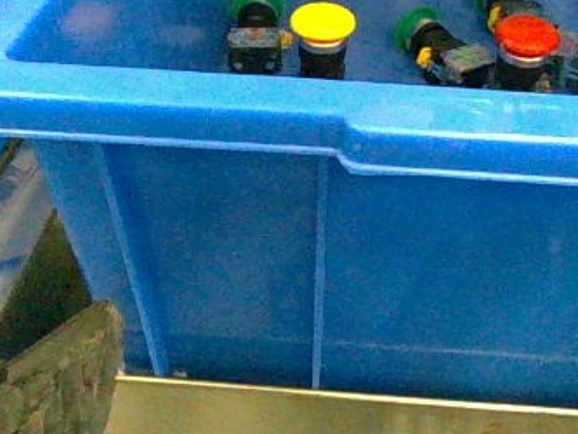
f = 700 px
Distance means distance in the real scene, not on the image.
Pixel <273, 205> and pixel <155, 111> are fifty-two millimetres apart.
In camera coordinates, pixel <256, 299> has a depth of two hundred fifty-nine millimetres.
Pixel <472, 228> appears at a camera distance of two hundred fifteen millimetres.
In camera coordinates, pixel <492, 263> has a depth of two hundred twenty-seven millimetres.
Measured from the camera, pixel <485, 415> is two hundred seventy-eight millimetres away.
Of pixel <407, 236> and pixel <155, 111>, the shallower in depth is pixel <155, 111>.
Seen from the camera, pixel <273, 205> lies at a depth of two hundred nineteen millimetres.
